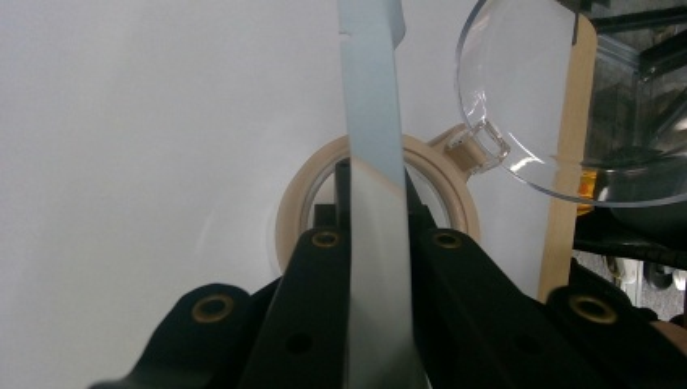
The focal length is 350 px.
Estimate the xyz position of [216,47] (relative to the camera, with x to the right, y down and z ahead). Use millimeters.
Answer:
(-80, -93, 220)

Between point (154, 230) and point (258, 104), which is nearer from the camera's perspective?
point (154, 230)

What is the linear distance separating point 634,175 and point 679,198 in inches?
0.55

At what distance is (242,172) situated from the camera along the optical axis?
21.2 cm

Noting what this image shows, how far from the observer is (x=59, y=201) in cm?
18.6

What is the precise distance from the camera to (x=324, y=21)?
243mm

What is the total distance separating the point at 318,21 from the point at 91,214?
0.184m

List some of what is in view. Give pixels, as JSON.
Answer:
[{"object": "clear plastic lid", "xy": [559, 104]}, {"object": "pale blue strip", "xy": [373, 162]}, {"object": "tan ring", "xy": [292, 208]}]

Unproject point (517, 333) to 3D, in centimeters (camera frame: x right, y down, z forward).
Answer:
(2.7, 2.1, 5.3)

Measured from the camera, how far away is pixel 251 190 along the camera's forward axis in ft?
0.696

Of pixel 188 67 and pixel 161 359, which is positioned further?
pixel 188 67

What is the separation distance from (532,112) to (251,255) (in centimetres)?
23.9

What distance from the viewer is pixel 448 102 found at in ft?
0.855

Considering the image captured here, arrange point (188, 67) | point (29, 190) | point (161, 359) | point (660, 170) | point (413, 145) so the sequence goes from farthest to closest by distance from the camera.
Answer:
point (188, 67) > point (29, 190) > point (413, 145) > point (660, 170) > point (161, 359)

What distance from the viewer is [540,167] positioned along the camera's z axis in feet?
0.409

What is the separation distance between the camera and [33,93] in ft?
0.626

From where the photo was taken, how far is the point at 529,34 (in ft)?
0.954

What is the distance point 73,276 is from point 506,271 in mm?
265
